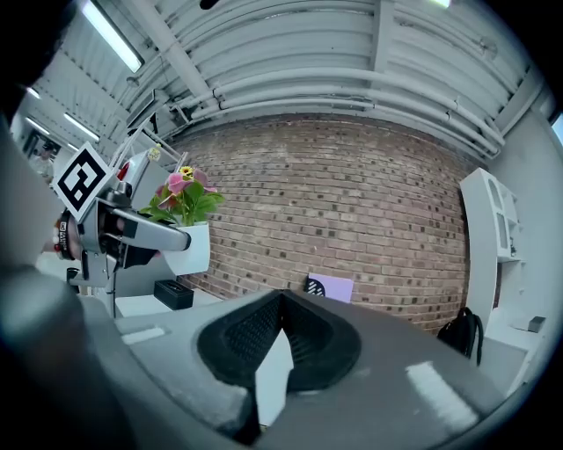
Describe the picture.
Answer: A fisheye view from a gripper shows a room with a brick wall, a white ceiling with pipes, a potted plant with pink flowers beside another gripper carrying a square marker, and a white shelf unit on the right.
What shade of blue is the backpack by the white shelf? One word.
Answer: Black
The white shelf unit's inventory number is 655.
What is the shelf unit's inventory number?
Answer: 655
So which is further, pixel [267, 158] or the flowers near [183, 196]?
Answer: pixel [267, 158]
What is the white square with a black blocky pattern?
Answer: A fiducial marker
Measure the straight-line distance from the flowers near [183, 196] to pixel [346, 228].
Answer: 82 cm
